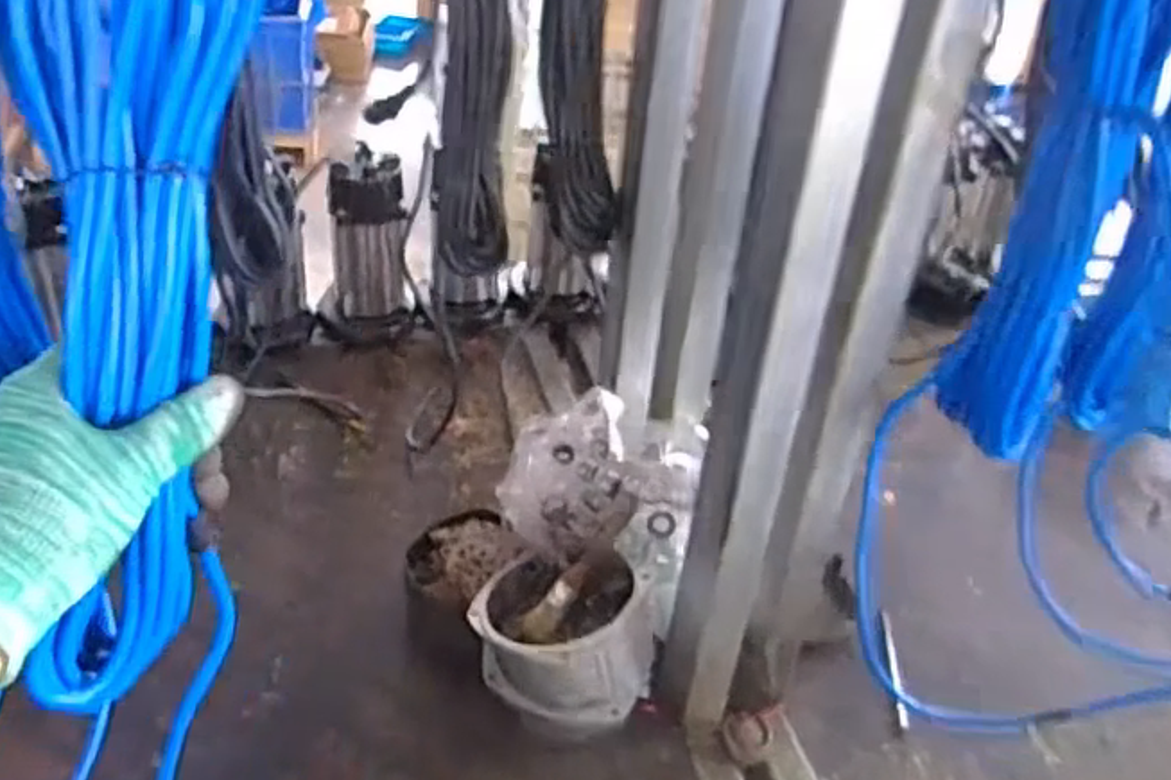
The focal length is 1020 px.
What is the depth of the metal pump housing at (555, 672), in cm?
84.8
